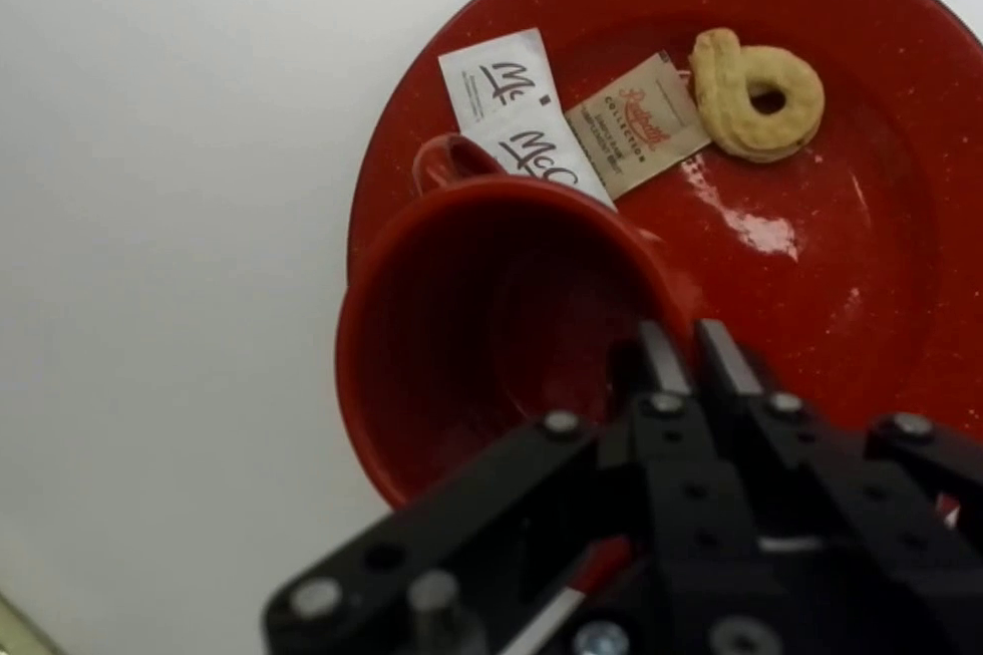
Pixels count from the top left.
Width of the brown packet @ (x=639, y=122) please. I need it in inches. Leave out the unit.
1.8
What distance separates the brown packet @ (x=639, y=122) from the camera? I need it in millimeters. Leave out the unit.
294
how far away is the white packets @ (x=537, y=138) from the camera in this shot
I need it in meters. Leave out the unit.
0.293
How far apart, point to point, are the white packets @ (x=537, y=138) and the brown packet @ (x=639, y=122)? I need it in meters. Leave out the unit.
0.041
